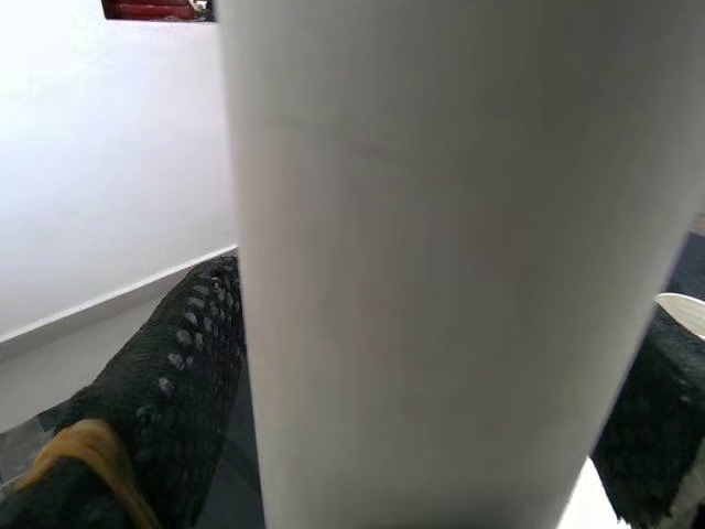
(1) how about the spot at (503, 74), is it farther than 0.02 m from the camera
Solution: yes
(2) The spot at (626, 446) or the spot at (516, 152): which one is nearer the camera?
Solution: The nearer one is the spot at (516, 152).
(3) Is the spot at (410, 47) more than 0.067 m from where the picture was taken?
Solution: no
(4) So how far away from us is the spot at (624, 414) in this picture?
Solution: Depth: 0.063 m.
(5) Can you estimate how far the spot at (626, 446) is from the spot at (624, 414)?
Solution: Roughly 0.005 m.
